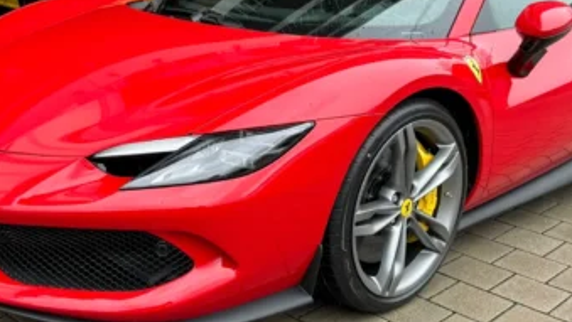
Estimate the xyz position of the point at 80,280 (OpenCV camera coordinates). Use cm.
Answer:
(-53, 31, 206)

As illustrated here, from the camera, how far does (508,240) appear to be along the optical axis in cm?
326

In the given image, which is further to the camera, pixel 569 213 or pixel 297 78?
pixel 569 213

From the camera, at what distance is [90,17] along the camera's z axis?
10.1ft

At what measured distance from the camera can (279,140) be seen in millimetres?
2119

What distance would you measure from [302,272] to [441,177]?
67 centimetres

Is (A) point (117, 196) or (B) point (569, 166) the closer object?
(A) point (117, 196)

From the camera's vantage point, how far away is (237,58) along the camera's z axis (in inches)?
96.4

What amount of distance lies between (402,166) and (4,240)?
1.21m

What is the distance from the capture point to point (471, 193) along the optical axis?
2.88 meters

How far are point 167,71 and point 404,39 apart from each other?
0.82 metres

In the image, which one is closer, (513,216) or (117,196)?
(117,196)

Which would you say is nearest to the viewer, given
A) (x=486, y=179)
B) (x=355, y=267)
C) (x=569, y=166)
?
(x=355, y=267)

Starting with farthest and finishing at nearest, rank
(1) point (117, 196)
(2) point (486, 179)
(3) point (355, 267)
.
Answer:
(2) point (486, 179), (3) point (355, 267), (1) point (117, 196)

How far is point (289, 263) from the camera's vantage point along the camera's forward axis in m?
2.19

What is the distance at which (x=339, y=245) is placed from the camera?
2.29m

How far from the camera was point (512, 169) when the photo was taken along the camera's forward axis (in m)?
2.99

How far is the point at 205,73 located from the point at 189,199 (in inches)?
20.0

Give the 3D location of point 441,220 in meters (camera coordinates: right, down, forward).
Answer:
(0.53, 0.20, 2.76)

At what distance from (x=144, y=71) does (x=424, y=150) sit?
3.18 ft

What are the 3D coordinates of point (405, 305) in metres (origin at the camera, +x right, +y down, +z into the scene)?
(0.40, 0.48, 2.66)

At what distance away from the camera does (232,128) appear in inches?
82.2

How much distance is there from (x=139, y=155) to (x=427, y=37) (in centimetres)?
115
